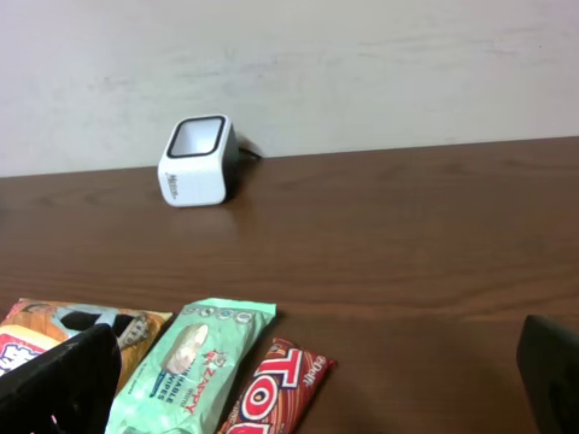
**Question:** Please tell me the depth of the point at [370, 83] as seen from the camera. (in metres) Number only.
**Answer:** 0.533

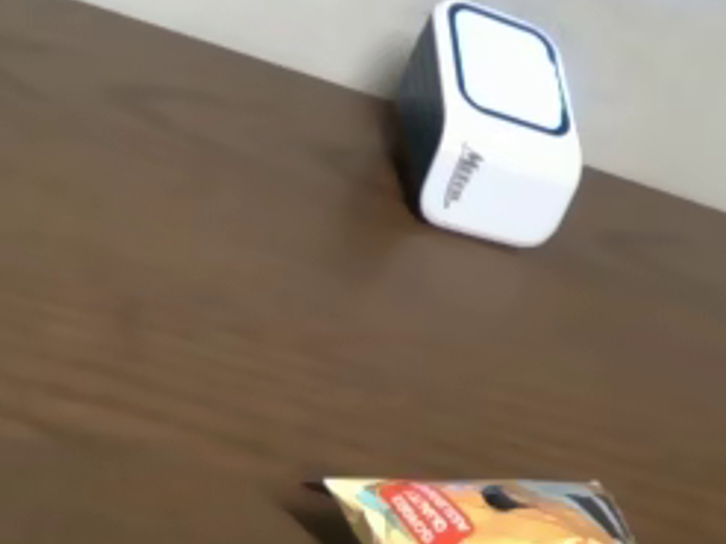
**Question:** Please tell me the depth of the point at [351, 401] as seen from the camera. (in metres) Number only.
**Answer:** 0.376

